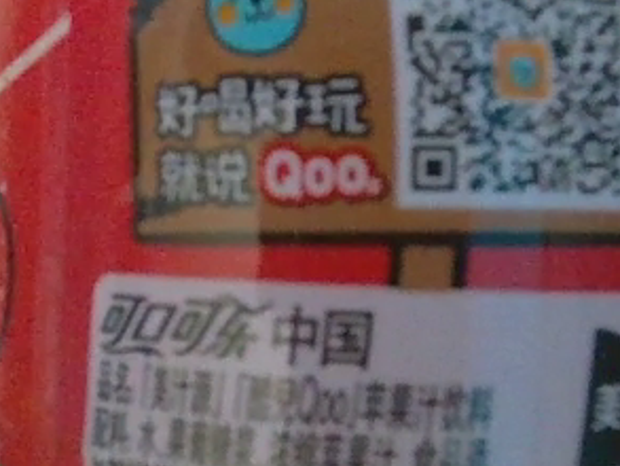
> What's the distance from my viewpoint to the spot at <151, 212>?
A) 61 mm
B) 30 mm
A)
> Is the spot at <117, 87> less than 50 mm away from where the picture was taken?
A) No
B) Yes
A)
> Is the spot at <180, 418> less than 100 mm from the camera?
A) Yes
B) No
A)
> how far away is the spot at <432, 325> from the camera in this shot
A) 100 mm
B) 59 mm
B)
